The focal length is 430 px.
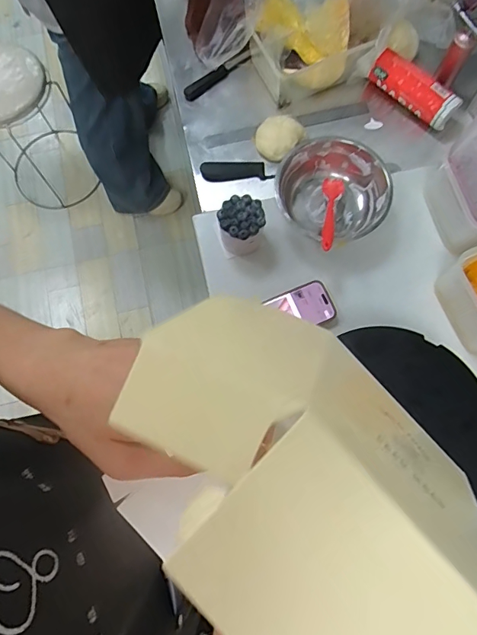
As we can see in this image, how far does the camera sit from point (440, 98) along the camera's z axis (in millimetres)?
763

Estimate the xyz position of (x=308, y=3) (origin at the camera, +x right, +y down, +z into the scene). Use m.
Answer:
(0.124, -0.553, 0.758)

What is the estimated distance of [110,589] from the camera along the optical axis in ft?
1.045

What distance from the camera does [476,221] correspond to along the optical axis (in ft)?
2.166

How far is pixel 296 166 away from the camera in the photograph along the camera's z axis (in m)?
0.746

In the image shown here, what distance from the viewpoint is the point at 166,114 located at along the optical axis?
1.712 meters

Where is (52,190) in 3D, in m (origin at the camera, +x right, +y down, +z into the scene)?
(-0.697, -0.475, 1.613)

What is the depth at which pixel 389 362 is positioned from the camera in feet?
1.862

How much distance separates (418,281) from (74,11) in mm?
909

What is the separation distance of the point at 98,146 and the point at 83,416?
121.3cm

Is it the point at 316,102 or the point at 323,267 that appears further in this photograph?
the point at 316,102

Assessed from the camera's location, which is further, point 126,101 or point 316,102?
point 126,101

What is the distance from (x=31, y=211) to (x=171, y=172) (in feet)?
1.793

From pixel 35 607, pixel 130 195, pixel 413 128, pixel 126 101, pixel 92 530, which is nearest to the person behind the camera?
pixel 35 607

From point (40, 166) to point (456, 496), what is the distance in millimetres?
1800

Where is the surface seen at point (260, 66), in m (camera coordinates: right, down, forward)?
(0.044, -0.492, 0.845)

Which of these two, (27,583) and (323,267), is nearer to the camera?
(27,583)

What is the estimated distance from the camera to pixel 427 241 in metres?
0.739

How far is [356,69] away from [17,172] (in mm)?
1338

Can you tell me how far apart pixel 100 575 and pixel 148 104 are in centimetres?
159.7

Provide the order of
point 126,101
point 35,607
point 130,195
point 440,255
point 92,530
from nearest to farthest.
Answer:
point 35,607 < point 92,530 < point 440,255 < point 126,101 < point 130,195

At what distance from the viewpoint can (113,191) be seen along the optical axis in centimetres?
147.7

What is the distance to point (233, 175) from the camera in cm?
80.0
